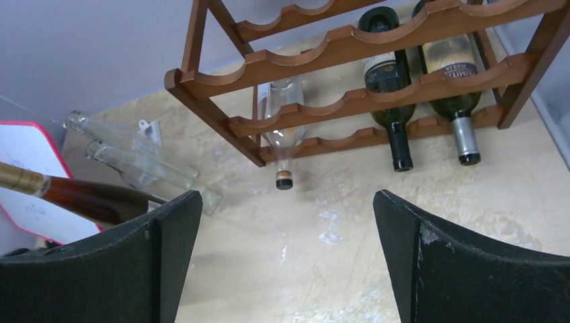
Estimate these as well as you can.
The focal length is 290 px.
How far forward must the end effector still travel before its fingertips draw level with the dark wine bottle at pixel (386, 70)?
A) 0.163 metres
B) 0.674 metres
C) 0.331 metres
C) 0.331 metres
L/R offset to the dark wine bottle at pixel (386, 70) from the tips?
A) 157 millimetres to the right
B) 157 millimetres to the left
A) 157 millimetres to the right
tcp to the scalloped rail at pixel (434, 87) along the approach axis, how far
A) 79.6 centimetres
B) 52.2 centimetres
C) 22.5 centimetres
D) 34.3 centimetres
C) 22.5 centimetres
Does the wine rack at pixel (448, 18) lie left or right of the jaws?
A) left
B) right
B) right
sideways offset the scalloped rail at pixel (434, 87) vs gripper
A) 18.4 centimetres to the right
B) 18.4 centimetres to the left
A) 18.4 centimetres to the right
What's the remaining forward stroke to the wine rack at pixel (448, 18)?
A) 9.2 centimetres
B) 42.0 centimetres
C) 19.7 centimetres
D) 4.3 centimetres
C) 19.7 centimetres
